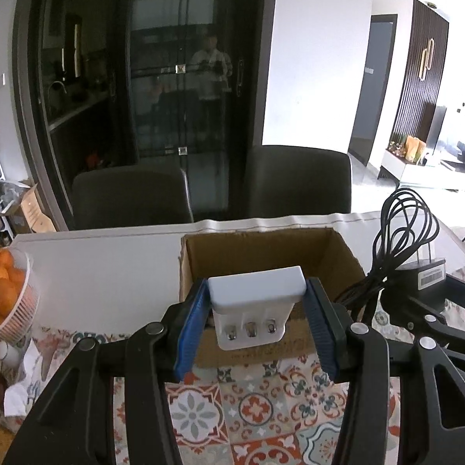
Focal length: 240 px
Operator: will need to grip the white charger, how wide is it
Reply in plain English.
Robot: The real-world width of the white charger is close to 4.3 cm.
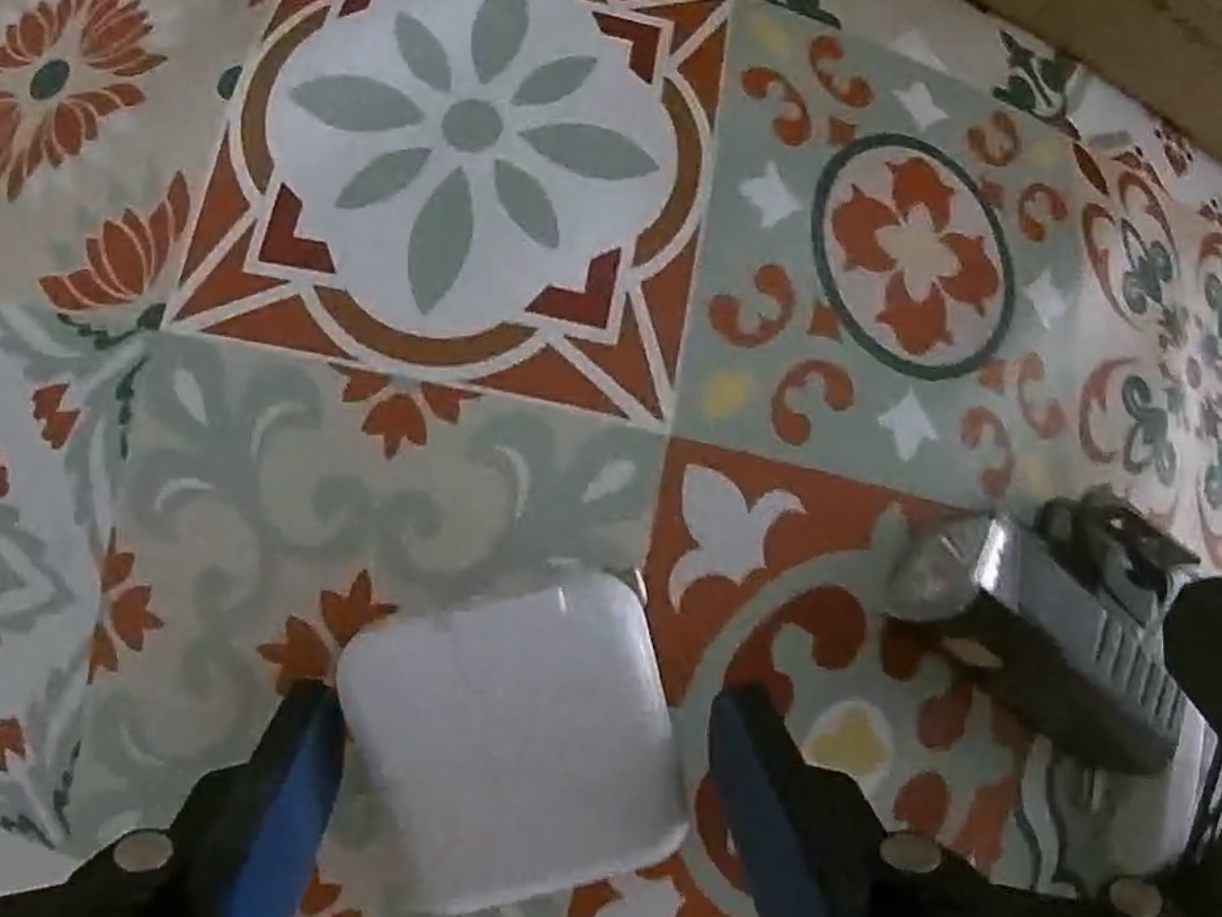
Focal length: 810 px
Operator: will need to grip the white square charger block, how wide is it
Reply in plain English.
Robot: The real-world width of the white square charger block is close to 4.1 cm.
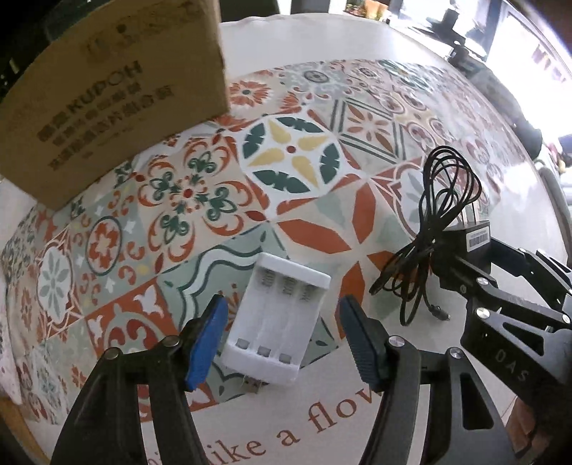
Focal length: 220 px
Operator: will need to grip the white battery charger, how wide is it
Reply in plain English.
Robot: The real-world width of the white battery charger is close to 4.7 cm.
